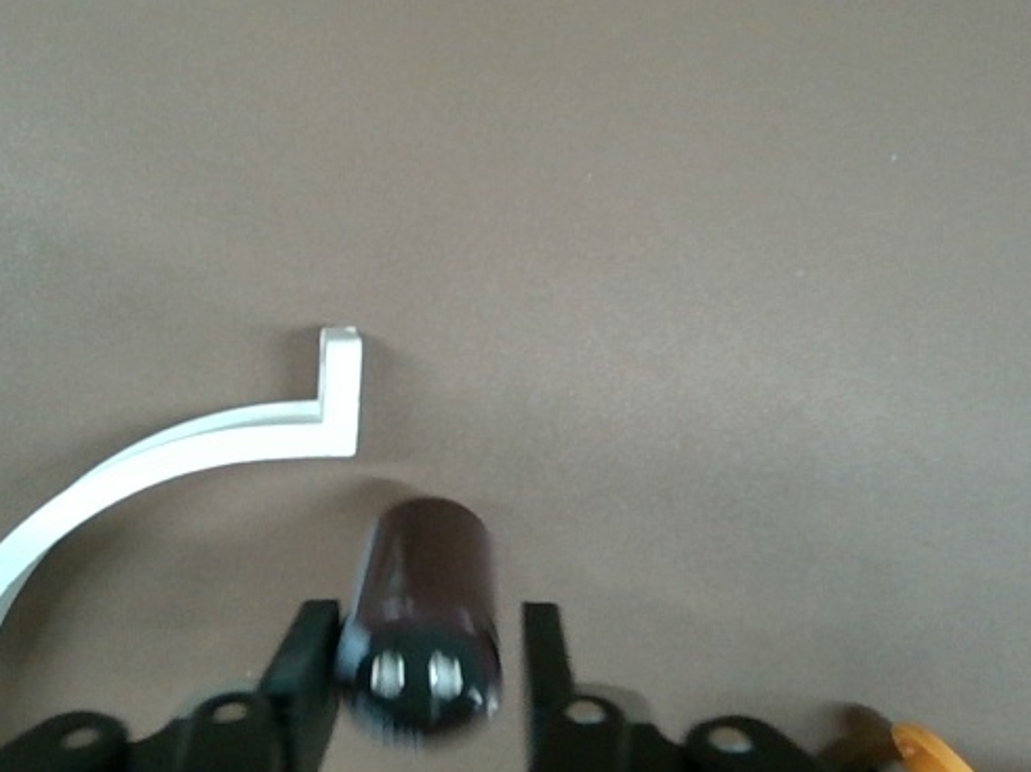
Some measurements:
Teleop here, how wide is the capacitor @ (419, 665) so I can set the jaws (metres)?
0.025
